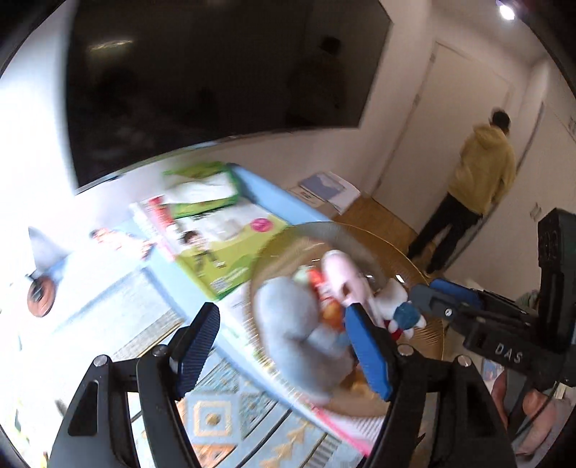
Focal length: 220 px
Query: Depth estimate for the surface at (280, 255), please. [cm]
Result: 29.7
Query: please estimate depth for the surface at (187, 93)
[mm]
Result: 229
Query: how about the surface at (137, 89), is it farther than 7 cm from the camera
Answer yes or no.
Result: Yes
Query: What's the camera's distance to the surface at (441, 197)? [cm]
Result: 163.3
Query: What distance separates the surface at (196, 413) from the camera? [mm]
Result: 198
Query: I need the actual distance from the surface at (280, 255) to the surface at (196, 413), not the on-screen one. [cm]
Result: 23.7
